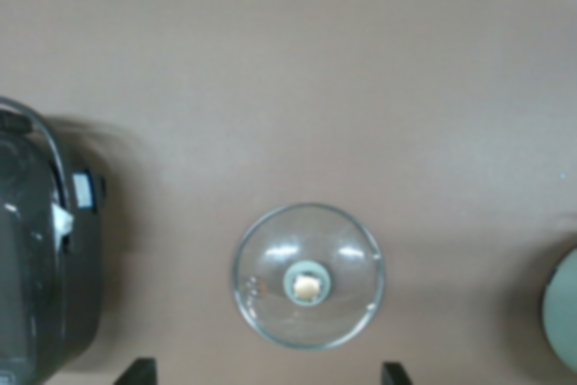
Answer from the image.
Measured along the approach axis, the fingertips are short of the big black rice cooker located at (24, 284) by 27 cm.
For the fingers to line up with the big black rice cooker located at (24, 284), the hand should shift 30 cm to the left.
